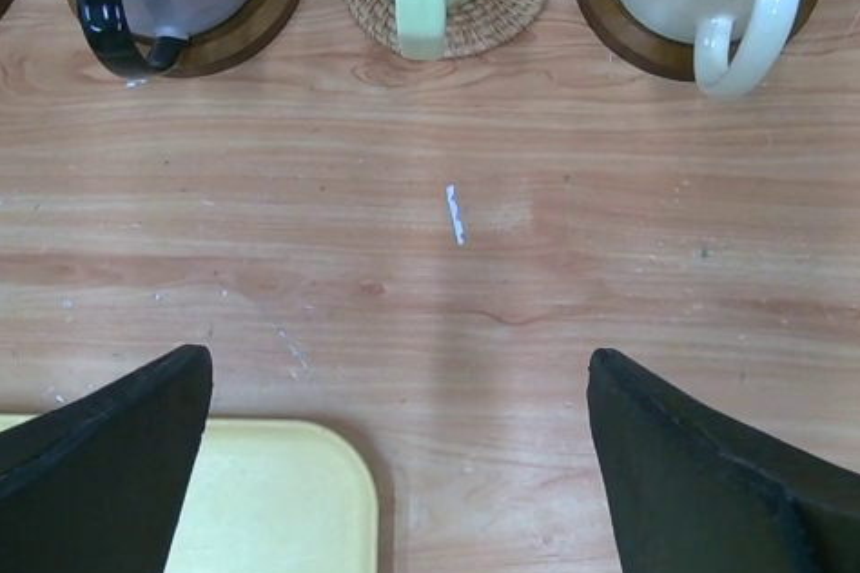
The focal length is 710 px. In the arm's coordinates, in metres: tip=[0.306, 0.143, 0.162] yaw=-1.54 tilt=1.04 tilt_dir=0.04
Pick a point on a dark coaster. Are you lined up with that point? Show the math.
Dark coaster: at (663, 57)
Going straight down, the gripper lands at: (419, 382)
Offset right in the image ~ 0.105 m
Offset up in the image ~ 0.139 m
Image right, in the arm's axes = (cos(yaw), sin(yaw)) = (cos(-1.54), sin(-1.54)) = (0.031, -1.000)
Image up, in the arm's axes = (-sin(yaw), cos(yaw)) = (1.000, 0.031)
Move = offset right * image right + offset up * image up = 0.105 * (0.031, -1.000) + 0.139 * (1.000, 0.031) = (0.142, -0.101) m
Target = tip + move = (0.306, 0.143) + (0.142, -0.101) = (0.448, 0.042) m
Distance to move = sqrt(0.142**2 + (-0.101)**2) = 0.174 m
Lined up (within 0.02 m)? 0.174 >= 0.02, so no
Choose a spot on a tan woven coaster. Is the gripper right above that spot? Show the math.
Tan woven coaster: at (487, 20)
Going straight down, the gripper lands at: (419, 382)
Offset right in the image ~ 0.030 m
Offset up in the image ~ 0.158 m
Image right, in the arm's axes = (cos(yaw), sin(yaw)) = (cos(-1.54), sin(-1.54)) = (0.031, -1.000)
Image up, in the arm's axes = (-sin(yaw), cos(yaw)) = (1.000, 0.031)
Move = offset right * image right + offset up * image up = 0.030 * (0.031, -1.000) + 0.158 * (1.000, 0.031) = (0.159, -0.025) m
Target = tip + move = (0.306, 0.143) + (0.159, -0.025) = (0.465, 0.118) m
Distance to move = sqrt(0.159**2 + (-0.025)**2) = 0.161 m
Lined up (within 0.02 m)? 0.161 >= 0.02, so no
